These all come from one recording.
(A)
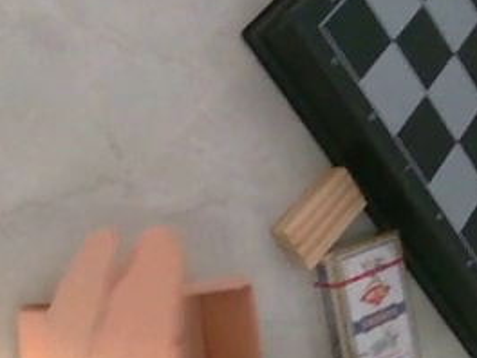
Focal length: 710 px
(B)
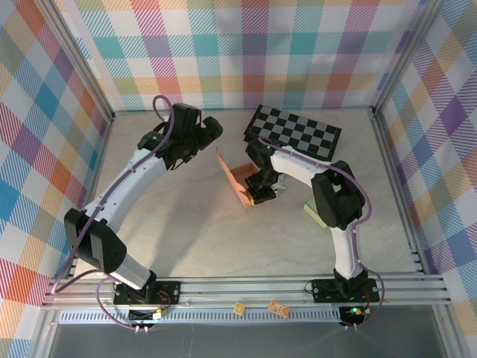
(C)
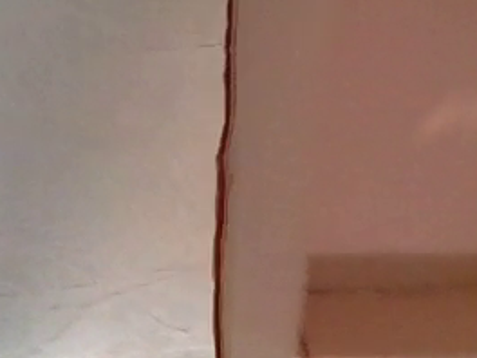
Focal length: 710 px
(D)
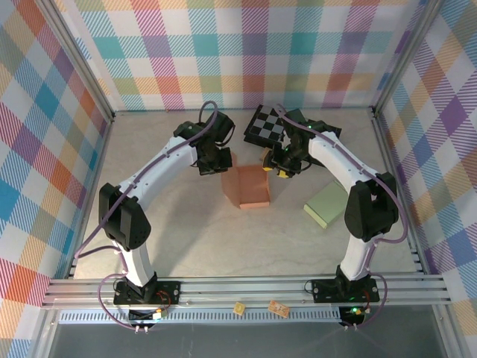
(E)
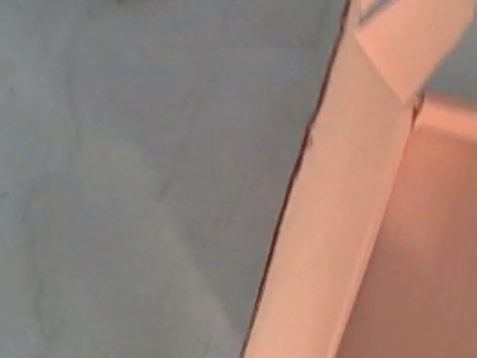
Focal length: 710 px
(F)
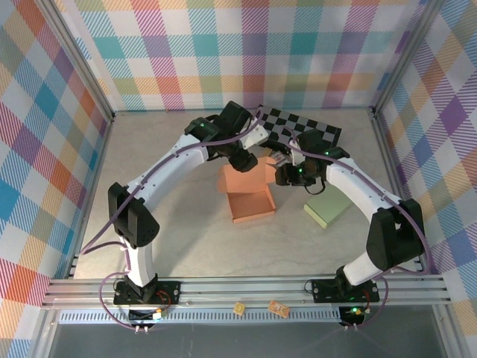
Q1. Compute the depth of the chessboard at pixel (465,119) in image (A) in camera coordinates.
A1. Approximately 17.8 in

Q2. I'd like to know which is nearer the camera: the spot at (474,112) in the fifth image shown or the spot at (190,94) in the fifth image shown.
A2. The spot at (474,112) in the fifth image shown

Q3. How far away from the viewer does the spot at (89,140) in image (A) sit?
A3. Approximately 13.6 in

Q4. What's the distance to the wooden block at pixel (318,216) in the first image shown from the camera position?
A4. Approximately 16.2 in

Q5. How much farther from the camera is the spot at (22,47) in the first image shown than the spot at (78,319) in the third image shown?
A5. 2.5 in

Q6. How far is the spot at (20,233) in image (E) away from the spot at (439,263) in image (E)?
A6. Approximately 7.2 in

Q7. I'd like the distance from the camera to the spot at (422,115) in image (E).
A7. Approximately 11.0 in

